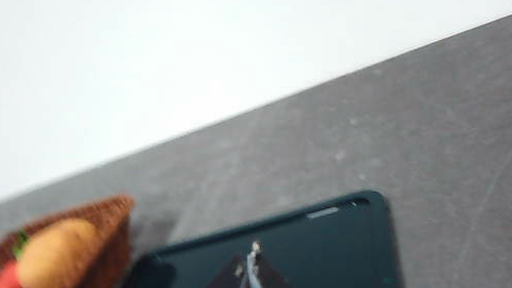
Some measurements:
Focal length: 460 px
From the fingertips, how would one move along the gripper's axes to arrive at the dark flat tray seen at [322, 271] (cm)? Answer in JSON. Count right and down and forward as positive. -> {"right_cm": 5.8, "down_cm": 12.6, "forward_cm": 19.2}
